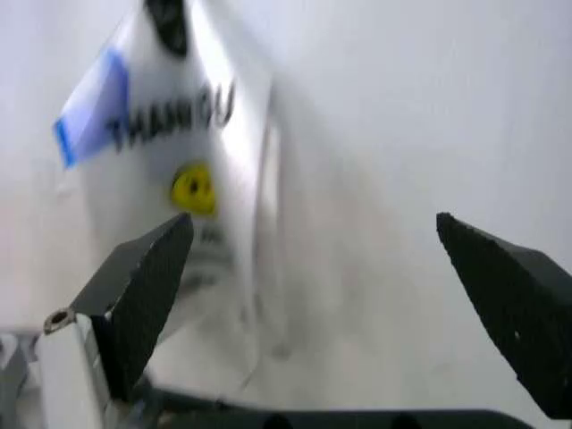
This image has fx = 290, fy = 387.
viewer distance to pixel (461,151) ... 33.8 cm.
pixel (78,265) camera depth ... 62.9 cm.
pixel (245,222) depth (from camera) ... 32.4 cm.
closer to viewer pixel (19,161) vs pixel (416,281) ... Pixel (416,281).
pixel (142,246) depth ... 9.1 cm.
lens-to-pixel (545,191) distance ... 32.0 cm.
